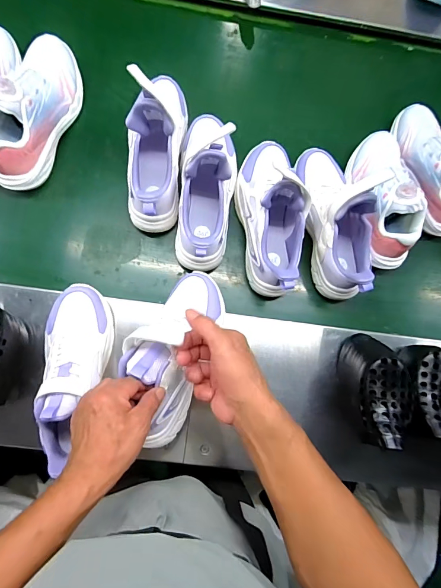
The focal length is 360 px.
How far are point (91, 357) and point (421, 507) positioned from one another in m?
0.952

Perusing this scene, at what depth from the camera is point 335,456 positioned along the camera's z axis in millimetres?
564

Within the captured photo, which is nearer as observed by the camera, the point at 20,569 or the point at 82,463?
the point at 20,569

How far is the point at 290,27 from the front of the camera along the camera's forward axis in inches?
26.34

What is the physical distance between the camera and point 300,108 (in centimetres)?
65.2

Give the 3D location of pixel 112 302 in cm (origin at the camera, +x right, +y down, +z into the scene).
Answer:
(-17.8, 1.3, 59.1)

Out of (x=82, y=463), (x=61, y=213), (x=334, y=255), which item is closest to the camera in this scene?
(x=82, y=463)

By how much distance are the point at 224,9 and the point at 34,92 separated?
38.8 cm

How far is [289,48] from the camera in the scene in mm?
668

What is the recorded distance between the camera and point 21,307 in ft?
1.802

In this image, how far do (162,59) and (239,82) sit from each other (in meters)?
0.141

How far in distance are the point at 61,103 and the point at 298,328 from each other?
525 millimetres

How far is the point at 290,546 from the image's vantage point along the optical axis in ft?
1.076

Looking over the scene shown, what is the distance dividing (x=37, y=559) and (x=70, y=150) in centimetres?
57.5

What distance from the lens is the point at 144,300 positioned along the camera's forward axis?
600 millimetres

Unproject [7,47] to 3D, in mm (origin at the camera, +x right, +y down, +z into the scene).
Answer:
(-342, -396, 574)

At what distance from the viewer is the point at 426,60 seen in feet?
2.240

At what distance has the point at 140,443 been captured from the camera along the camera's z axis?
37.5cm

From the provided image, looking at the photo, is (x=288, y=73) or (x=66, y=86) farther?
(x=288, y=73)

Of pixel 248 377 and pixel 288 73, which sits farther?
pixel 288 73

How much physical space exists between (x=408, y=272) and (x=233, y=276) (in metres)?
0.306

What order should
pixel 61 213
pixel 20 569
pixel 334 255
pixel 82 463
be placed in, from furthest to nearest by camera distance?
1. pixel 61 213
2. pixel 334 255
3. pixel 82 463
4. pixel 20 569

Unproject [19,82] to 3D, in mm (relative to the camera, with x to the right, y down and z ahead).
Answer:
(-292, -309, 521)
